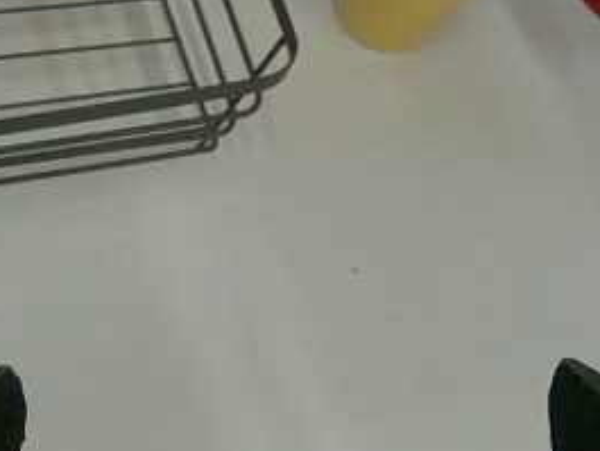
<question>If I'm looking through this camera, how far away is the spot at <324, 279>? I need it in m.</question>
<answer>0.486</answer>
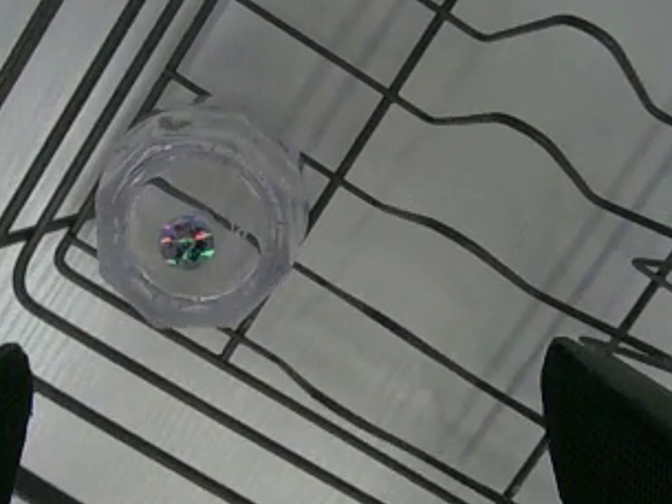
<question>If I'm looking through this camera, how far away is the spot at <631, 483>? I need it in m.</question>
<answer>0.108</answer>
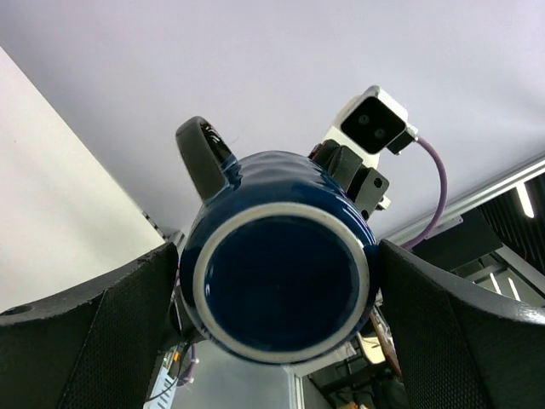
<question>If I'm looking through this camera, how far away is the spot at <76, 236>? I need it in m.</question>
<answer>0.519</answer>
